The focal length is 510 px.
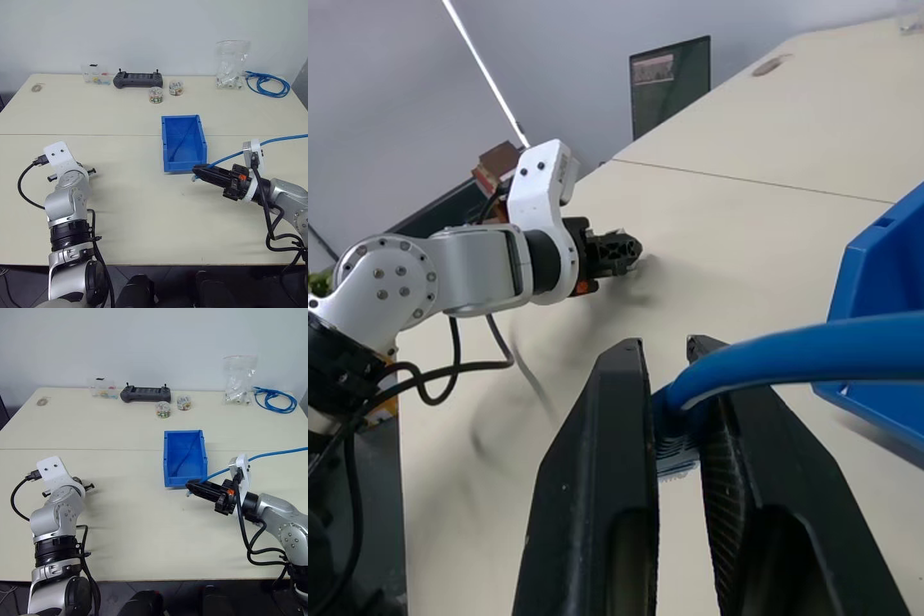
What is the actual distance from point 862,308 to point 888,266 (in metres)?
0.019

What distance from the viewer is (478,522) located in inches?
11.76

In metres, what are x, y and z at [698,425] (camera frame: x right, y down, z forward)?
(0.013, 0.018, 0.079)

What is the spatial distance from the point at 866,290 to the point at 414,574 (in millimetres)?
285

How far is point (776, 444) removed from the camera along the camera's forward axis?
2.57 inches

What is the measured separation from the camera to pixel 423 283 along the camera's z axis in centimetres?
29.1

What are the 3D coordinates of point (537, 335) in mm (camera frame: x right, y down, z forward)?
(-68, 24, 444)

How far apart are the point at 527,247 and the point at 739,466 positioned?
290 mm

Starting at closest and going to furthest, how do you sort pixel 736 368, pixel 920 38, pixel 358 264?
pixel 736 368 → pixel 358 264 → pixel 920 38

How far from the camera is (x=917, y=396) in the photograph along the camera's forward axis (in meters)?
0.173

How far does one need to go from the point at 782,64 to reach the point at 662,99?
38.7 cm

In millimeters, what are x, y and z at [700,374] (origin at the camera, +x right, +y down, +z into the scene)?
(11, 9, 68)

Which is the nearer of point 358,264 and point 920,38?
point 358,264

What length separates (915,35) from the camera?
57.5cm

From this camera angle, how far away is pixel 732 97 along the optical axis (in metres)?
0.718

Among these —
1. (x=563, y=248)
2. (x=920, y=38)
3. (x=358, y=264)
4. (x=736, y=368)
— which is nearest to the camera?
(x=736, y=368)

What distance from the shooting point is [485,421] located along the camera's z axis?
38.0cm

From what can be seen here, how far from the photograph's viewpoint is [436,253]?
11.74 inches

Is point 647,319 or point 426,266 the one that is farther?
point 647,319

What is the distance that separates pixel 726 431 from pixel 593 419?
0.060ft

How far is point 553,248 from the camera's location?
353 millimetres

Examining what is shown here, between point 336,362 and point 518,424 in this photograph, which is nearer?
point 336,362

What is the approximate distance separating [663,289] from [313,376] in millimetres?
251
